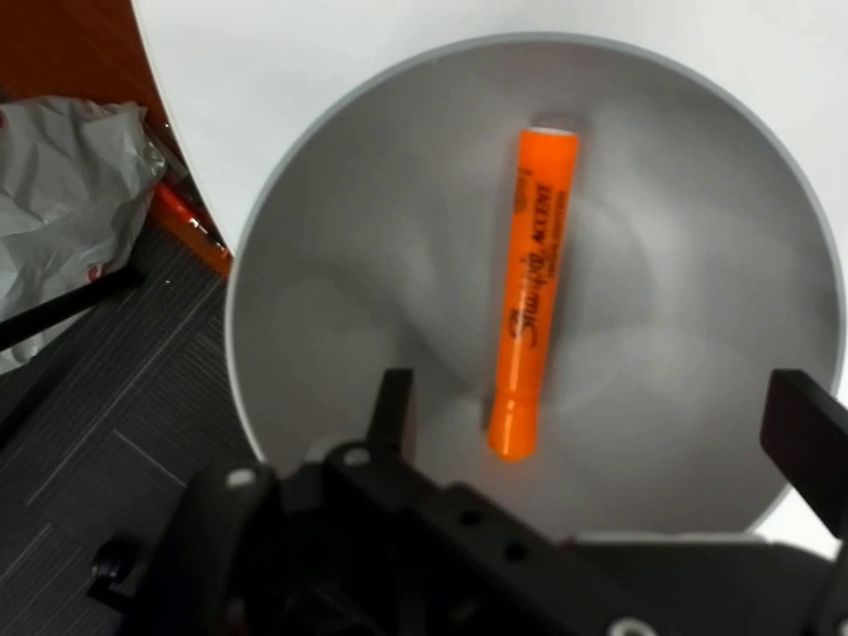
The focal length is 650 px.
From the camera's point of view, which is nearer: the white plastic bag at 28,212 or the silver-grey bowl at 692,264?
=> the silver-grey bowl
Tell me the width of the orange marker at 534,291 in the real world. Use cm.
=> 1.7 cm
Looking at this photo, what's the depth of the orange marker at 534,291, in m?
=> 0.215 m
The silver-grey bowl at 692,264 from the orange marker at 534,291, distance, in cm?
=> 5.6 cm
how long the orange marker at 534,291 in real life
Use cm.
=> 11.7 cm
